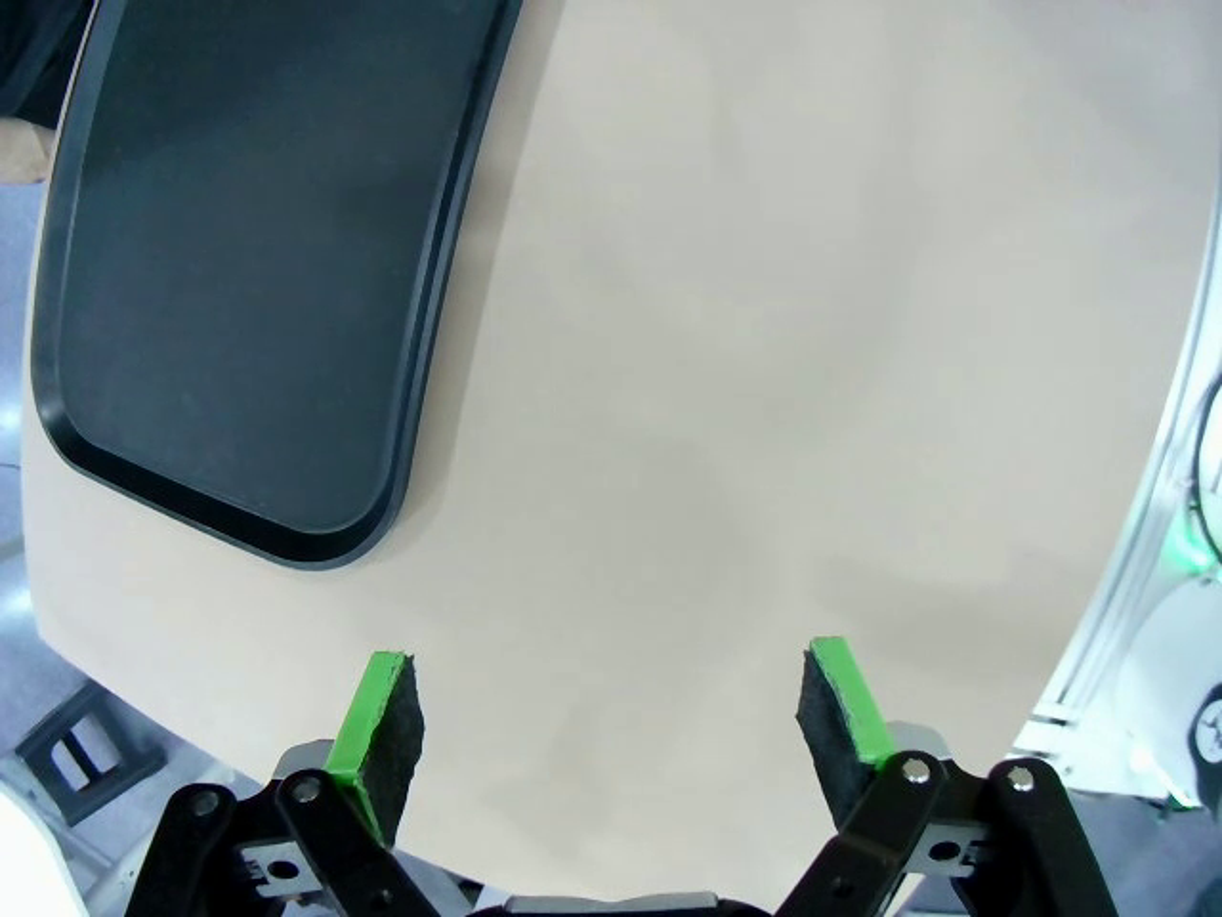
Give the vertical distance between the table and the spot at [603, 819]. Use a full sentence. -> Relative to the table, the height of the spot at [603, 819] is 0 millimetres.
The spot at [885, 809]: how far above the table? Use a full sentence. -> Measured up from the table, the spot at [885, 809] is at 191 millimetres.
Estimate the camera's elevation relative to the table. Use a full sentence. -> The camera is 265 millimetres above the table.
